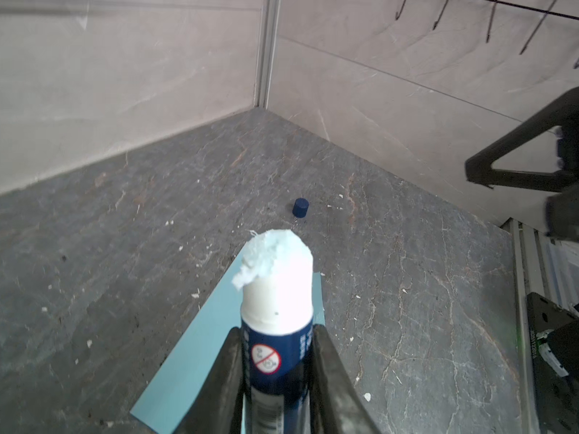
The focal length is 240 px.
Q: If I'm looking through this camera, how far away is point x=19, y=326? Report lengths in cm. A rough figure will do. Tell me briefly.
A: From the lens, point x=19, y=326 is about 25 cm away.
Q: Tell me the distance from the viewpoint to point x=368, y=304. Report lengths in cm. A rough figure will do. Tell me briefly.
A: Point x=368, y=304 is at a depth of 35 cm.
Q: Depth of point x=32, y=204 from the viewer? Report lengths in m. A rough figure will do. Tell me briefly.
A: From the lens, point x=32, y=204 is about 0.35 m away.
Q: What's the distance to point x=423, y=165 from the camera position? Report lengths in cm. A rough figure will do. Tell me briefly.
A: From the lens, point x=423, y=165 is about 62 cm away.
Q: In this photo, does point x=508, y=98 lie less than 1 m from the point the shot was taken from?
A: yes
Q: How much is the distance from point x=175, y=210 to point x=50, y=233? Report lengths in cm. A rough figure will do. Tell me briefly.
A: Point x=175, y=210 and point x=50, y=233 are 16 cm apart.
